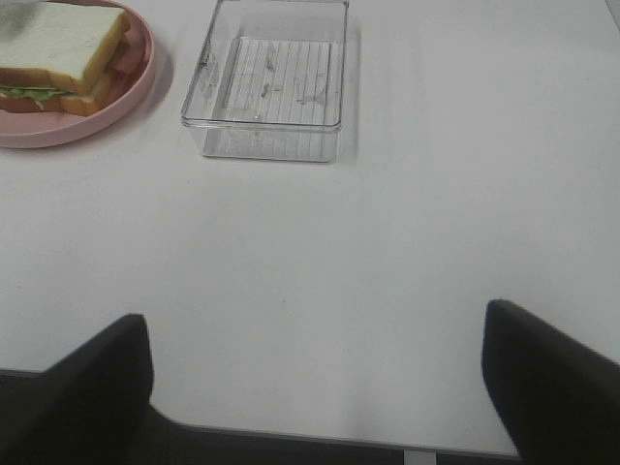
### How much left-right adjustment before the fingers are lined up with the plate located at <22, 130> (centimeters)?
25 cm left or so.

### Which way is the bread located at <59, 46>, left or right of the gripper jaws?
Pretty sure it's left.

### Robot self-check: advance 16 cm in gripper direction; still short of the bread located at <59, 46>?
yes

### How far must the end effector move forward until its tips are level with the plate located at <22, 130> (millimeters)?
Close to 343 mm.

